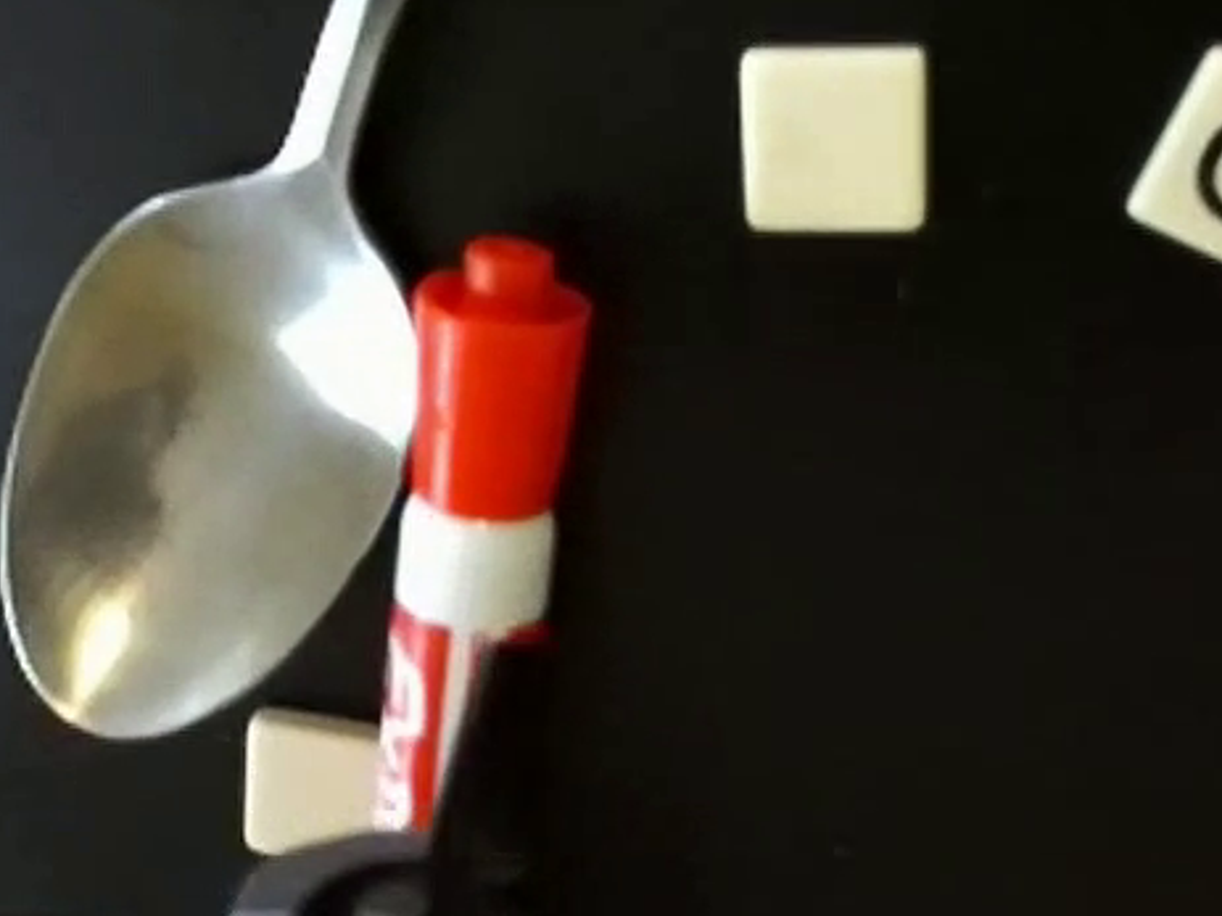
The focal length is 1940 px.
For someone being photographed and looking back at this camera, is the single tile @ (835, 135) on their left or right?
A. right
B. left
B
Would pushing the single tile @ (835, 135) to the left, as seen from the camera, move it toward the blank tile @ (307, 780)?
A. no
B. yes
B
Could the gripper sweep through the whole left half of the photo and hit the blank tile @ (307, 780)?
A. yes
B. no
A
